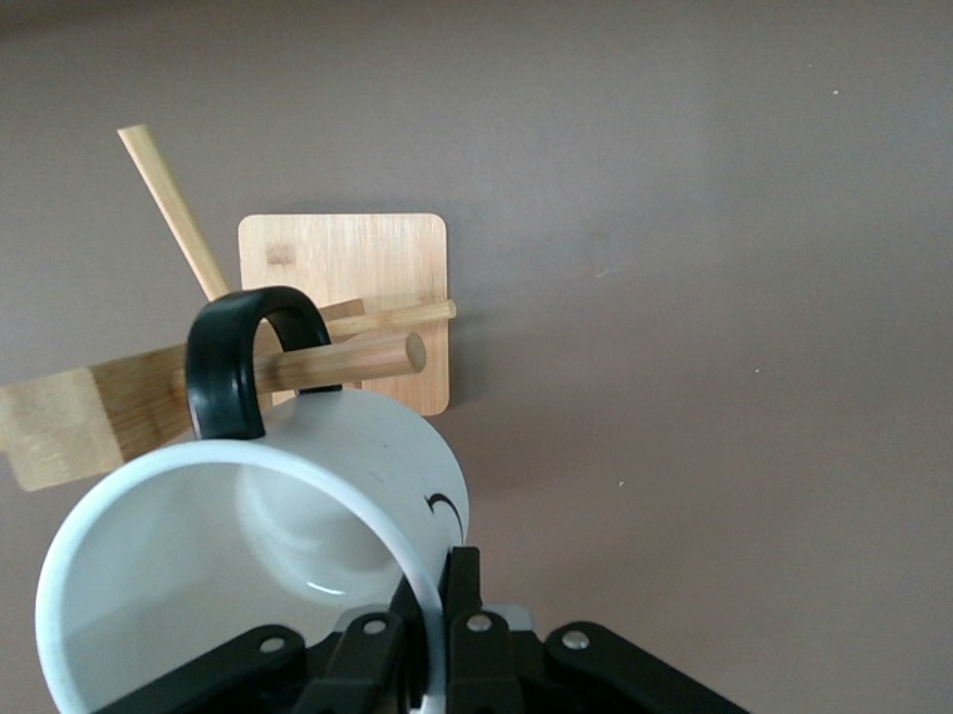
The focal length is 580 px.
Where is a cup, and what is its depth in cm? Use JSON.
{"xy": [289, 519], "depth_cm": 18.8}
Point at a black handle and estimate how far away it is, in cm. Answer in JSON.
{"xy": [219, 348], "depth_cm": 12.2}
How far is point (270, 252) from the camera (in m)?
0.45
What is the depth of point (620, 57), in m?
0.43
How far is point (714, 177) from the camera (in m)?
0.45
